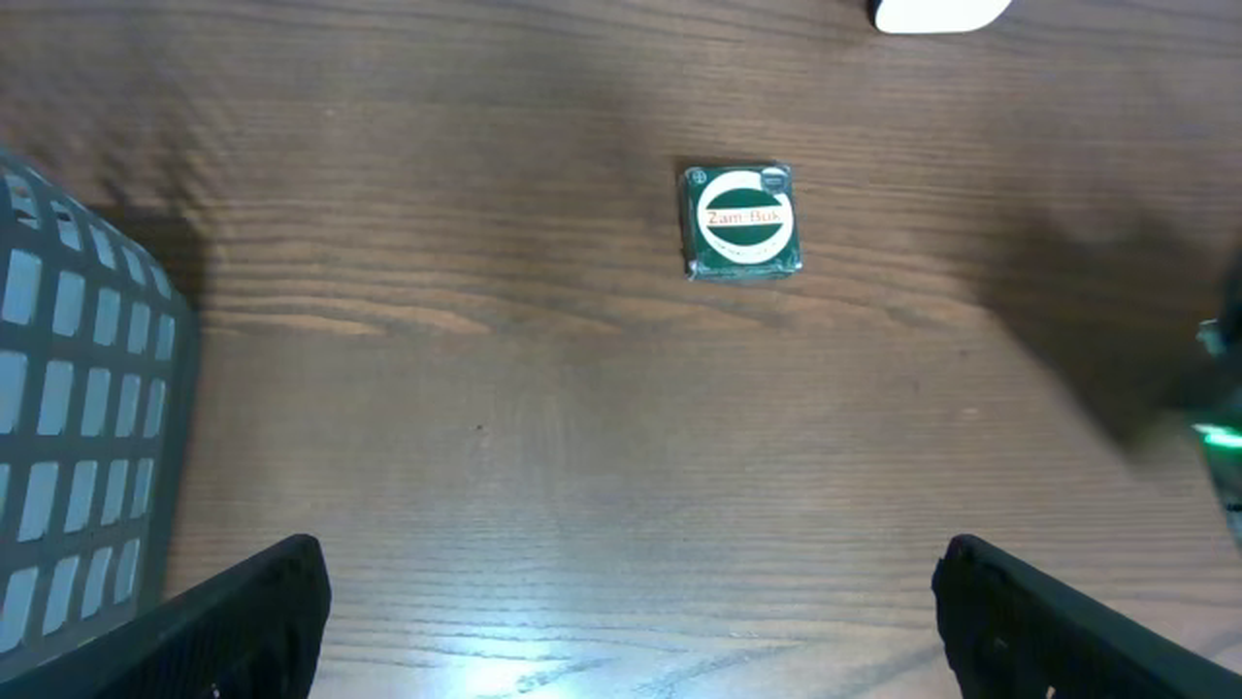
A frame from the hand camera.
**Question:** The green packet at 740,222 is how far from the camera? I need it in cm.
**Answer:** 36.1 centimetres

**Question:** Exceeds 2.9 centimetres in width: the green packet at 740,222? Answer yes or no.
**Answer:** yes

